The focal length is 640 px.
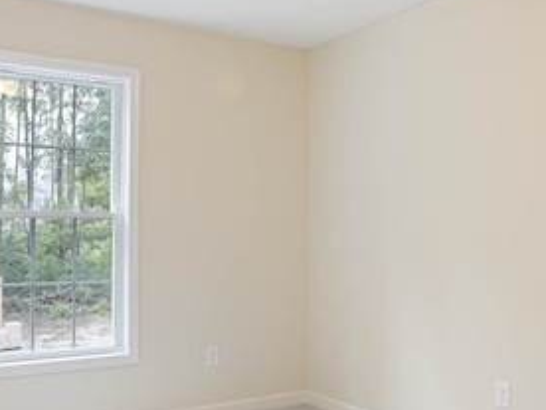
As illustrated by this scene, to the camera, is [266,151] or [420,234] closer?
[420,234]

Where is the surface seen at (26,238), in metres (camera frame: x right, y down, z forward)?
(-1.40, 0.19, 3.54)

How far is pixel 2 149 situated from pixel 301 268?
2109 millimetres

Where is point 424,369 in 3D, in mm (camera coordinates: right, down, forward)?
(830, 914, 3550)

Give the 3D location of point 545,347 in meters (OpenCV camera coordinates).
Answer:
(1.23, 0.66, 2.97)

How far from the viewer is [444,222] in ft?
11.5

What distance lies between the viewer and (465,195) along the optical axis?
3383 mm

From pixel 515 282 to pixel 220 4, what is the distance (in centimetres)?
214

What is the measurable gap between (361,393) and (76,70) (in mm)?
2586

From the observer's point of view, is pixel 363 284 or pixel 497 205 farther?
pixel 363 284

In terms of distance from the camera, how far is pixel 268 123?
436 centimetres

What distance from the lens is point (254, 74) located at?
4316 mm

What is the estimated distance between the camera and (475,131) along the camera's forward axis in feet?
11.0

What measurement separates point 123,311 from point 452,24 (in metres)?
2.45

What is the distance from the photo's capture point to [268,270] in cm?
433

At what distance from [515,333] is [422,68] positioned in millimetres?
1505

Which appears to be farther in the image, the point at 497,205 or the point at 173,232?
the point at 173,232

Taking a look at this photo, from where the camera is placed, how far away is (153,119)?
153 inches

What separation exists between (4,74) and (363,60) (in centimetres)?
212

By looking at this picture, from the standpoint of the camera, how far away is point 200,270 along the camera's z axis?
405 cm

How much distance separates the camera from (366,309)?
3.97 m
